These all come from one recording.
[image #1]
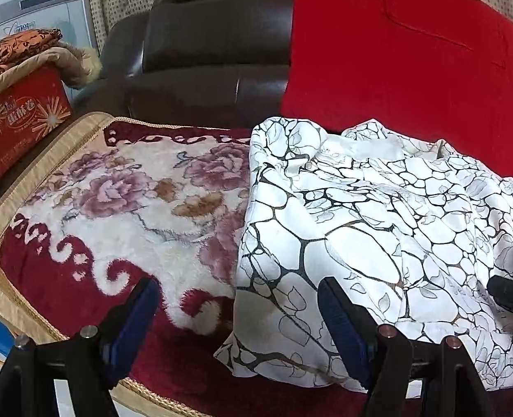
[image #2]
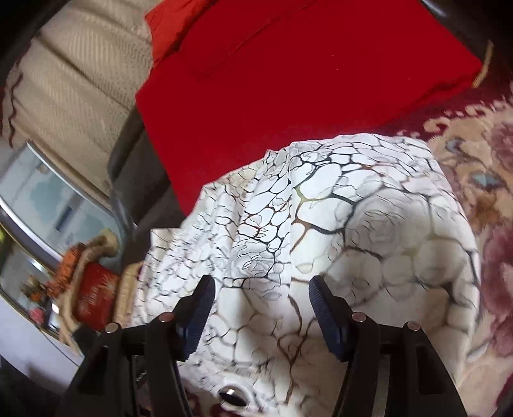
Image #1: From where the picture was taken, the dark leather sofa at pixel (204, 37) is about 60.4 cm away.
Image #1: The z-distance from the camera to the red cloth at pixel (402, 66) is 47.7 cm.
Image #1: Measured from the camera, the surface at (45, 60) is 36.4 cm away.
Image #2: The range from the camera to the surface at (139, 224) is 83.7 cm.
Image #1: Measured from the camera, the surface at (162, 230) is 26.7 cm away.
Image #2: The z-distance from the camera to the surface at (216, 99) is 43.2 cm.
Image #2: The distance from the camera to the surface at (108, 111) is 65.6 cm.
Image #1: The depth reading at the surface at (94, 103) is 57.5 cm.
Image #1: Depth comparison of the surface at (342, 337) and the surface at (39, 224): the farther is the surface at (39, 224).
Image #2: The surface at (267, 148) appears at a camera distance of 42.3 cm.
